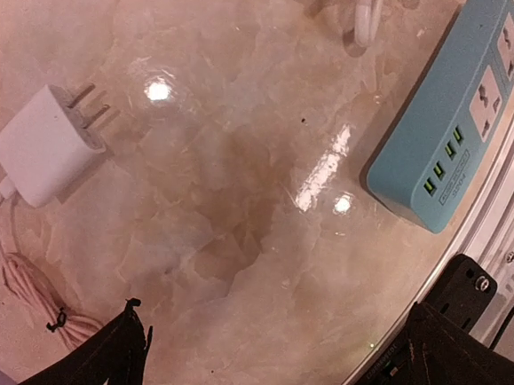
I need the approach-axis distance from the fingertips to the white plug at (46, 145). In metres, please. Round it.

0.04 m

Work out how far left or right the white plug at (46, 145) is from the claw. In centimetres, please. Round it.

10 cm left

